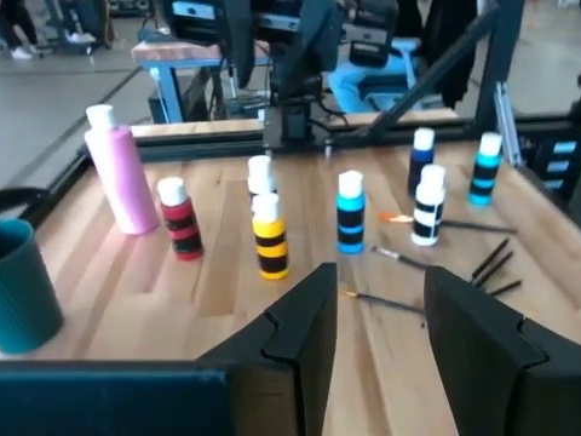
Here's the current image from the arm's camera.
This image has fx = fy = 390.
If the gripper's shell got scuffed by the brush seen at x=403, y=259, which side, left or right in the camera's view, would the scuff least likely be on?
Answer:
left
Is the pixel column number of the brush seen at x=403, y=259 higher than that of the image's centre column?
Answer:
yes
After mirroring the image top-to-bottom, is the paintbrush seen at x=387, y=217 on the left or right side?
Answer:
right
